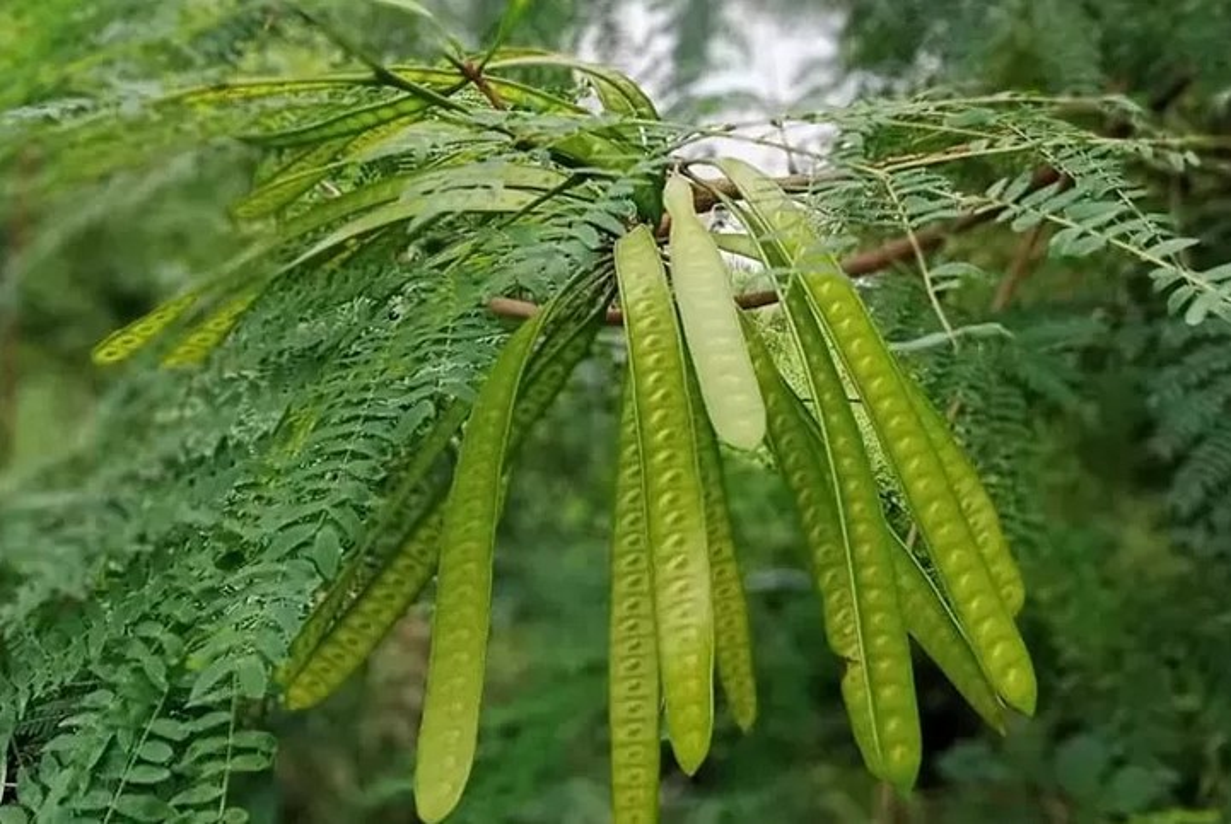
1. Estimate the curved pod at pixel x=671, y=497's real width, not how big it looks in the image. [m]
Approximately 0.015 m.
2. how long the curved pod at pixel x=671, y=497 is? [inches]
Estimated 5.5 in.
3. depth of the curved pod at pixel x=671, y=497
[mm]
Looks like 573 mm.
